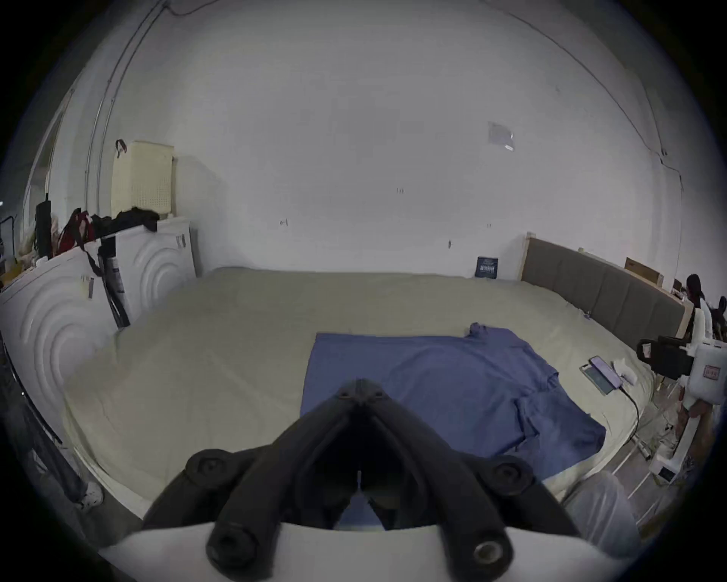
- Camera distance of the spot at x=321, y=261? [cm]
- In this image, the depth of the spot at x=321, y=261 is roughly 120.5 centimeters.
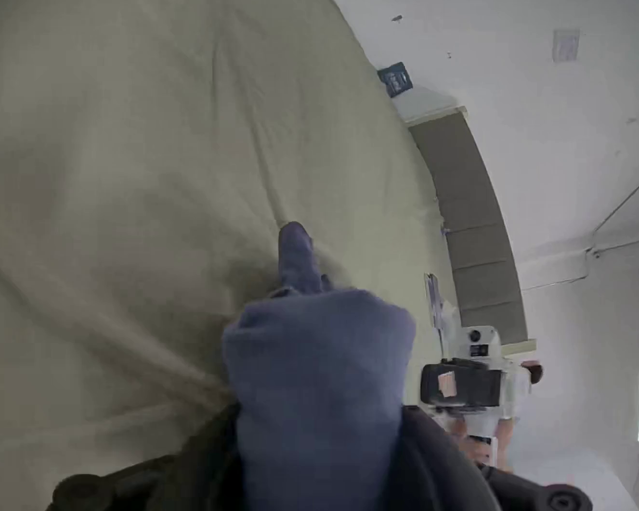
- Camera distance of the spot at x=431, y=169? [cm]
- In this image, the depth of the spot at x=431, y=169 is roughly 115.6 centimeters.
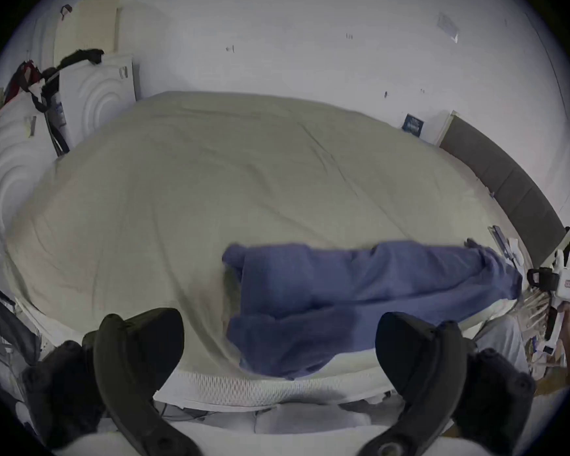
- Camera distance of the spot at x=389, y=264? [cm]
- In this image, the depth of the spot at x=389, y=264 is roughly 20.8 centimeters.
